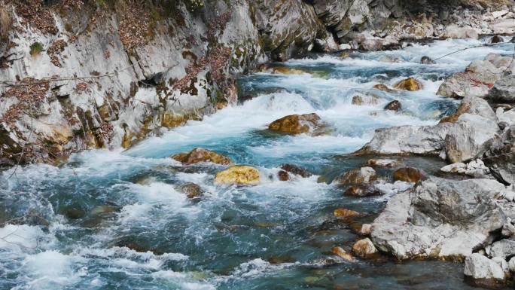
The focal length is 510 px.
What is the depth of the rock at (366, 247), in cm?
727.7
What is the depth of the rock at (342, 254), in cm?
727.3
